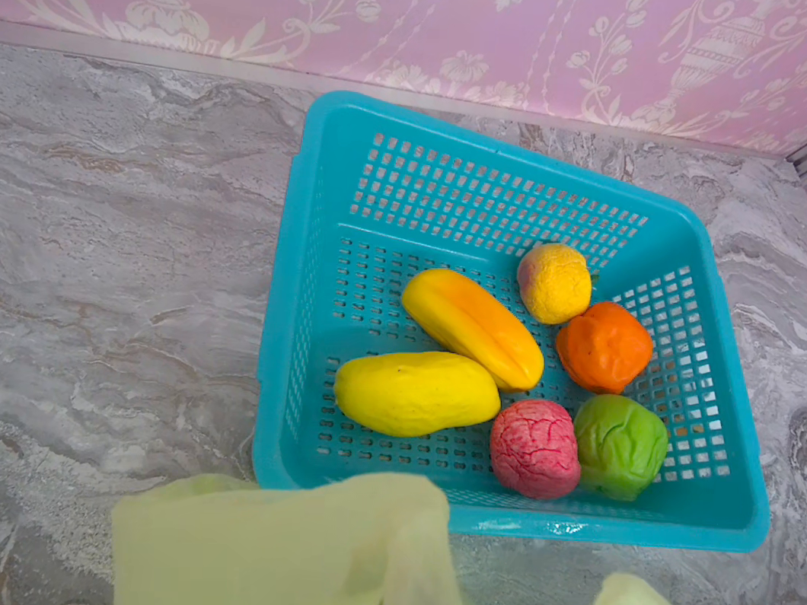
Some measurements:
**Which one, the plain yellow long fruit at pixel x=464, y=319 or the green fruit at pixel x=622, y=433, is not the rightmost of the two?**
The plain yellow long fruit

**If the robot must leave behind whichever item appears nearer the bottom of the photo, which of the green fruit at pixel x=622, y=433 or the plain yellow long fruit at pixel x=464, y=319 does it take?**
The plain yellow long fruit

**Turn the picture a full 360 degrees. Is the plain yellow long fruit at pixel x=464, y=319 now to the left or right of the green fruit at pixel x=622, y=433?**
Left

